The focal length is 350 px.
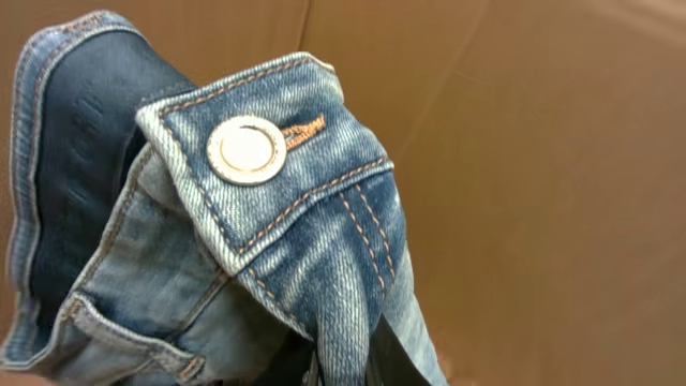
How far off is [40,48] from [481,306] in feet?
1.48

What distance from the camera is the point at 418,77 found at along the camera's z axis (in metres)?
0.38

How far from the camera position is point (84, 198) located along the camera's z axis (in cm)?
9.9

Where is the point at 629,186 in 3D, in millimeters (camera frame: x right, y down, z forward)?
(247, -5, 293)

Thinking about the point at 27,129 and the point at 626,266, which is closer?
the point at 27,129

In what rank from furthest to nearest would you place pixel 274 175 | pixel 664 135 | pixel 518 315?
1. pixel 518 315
2. pixel 664 135
3. pixel 274 175

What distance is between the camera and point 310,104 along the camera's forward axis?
3.65 inches

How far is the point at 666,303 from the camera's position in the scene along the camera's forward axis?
1.001 ft

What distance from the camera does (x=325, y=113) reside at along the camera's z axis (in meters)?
0.09

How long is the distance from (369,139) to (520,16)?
288 millimetres

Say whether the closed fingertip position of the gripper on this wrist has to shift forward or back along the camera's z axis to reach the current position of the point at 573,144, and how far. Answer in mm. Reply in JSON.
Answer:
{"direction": "forward", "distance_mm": 214}

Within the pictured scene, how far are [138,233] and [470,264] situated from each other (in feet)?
1.29

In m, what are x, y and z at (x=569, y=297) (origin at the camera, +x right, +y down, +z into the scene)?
(0.238, 0.110, 0.356)

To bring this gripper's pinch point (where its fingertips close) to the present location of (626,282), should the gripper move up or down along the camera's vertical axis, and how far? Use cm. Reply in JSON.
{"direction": "down", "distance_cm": 4.9}

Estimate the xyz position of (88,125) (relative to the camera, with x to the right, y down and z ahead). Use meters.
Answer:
(-0.068, -0.018, 0.093)

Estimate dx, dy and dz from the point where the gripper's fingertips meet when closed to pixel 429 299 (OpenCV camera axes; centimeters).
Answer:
(12.0, 11.0, 37.1)

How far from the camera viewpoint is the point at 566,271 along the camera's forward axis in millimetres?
350

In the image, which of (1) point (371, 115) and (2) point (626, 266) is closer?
(2) point (626, 266)

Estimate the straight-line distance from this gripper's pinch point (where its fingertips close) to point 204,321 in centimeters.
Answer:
3.8

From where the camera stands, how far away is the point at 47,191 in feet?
0.34

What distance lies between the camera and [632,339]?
331mm

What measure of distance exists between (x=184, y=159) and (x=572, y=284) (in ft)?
1.30

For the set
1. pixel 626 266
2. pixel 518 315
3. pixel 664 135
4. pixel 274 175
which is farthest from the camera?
pixel 518 315

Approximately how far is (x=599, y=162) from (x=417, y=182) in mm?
180

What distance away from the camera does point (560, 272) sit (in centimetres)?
35.4

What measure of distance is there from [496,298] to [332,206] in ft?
1.28

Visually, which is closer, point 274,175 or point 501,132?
point 274,175
